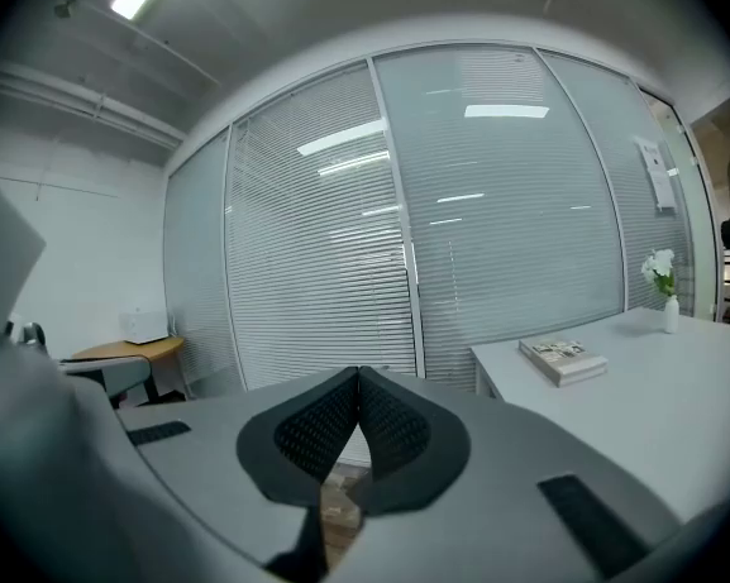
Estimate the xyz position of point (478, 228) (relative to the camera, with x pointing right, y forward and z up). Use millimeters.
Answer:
(445, 657, 241)

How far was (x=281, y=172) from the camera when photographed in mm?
858

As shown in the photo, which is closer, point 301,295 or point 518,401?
point 518,401

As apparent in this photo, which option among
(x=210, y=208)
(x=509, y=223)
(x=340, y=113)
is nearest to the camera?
(x=509, y=223)

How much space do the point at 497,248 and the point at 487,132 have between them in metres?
0.527

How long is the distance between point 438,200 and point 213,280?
4.424 ft

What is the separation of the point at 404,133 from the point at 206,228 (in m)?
1.331

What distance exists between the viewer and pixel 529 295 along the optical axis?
0.626 m

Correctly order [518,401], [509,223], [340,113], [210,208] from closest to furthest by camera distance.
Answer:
[518,401], [509,223], [340,113], [210,208]

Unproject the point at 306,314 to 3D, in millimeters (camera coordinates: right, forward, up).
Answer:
(-273, 878, -109)

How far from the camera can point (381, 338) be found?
799 millimetres

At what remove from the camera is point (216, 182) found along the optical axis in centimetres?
98.9

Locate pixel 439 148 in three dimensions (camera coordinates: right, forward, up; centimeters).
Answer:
(32.0, 65.6, 60.1)

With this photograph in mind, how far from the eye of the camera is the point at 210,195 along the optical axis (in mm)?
1010

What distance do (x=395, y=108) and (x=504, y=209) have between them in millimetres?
686

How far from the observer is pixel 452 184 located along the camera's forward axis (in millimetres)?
664

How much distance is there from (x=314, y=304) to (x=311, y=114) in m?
1.036

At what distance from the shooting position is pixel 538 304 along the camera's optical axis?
0.618m

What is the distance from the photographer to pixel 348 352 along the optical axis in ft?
2.760

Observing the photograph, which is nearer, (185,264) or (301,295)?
(301,295)

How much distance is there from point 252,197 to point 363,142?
68.4 cm

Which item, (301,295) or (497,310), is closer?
(497,310)

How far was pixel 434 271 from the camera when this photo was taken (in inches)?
28.39
